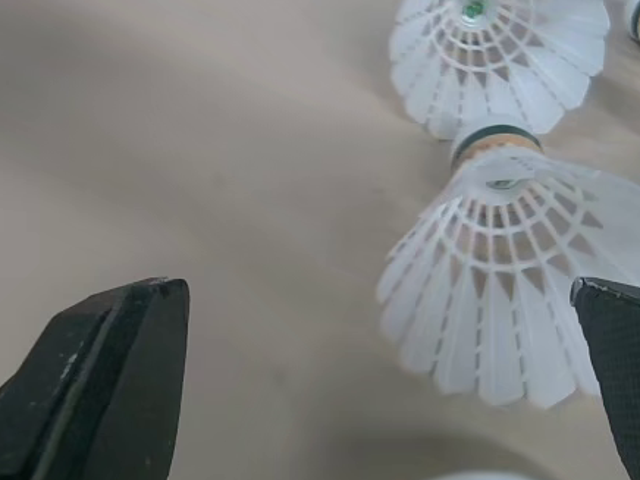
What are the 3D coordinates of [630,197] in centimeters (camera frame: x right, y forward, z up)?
(7.9, 14.5, 1.1)

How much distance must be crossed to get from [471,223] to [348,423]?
0.206 ft

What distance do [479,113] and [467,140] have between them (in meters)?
0.02

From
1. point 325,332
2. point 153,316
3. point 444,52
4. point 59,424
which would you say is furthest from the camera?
point 444,52

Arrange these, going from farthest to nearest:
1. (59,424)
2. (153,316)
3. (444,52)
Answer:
(444,52) → (153,316) → (59,424)

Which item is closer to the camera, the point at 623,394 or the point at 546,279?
the point at 623,394

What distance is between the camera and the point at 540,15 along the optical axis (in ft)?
0.67

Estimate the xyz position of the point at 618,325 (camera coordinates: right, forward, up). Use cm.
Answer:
(4.6, 8.7, -1.3)

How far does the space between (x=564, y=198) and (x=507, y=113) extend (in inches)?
2.35

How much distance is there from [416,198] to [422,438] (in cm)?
8.0

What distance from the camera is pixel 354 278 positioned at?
0.520 ft

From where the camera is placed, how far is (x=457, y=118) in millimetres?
202

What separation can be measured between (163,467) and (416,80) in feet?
0.54

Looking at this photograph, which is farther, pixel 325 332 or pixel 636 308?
pixel 325 332

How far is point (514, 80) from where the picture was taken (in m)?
0.20

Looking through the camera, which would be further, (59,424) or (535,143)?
(535,143)

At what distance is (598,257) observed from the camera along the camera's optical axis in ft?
0.48

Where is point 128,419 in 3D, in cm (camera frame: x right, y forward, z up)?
(-2.3, 6.8, -2.1)

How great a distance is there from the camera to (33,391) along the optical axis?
2.42 inches

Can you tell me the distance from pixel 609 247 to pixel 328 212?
78mm

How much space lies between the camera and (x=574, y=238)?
149mm

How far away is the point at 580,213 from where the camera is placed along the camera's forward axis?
0.15m

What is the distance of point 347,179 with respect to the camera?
18.6cm
